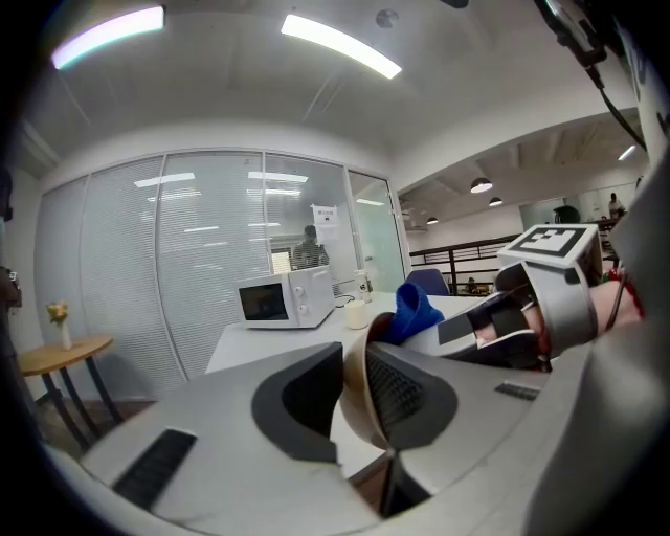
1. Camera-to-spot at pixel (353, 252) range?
~2.05m.
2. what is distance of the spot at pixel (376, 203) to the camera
~2.50m.
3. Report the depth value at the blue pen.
Blue pen not found.
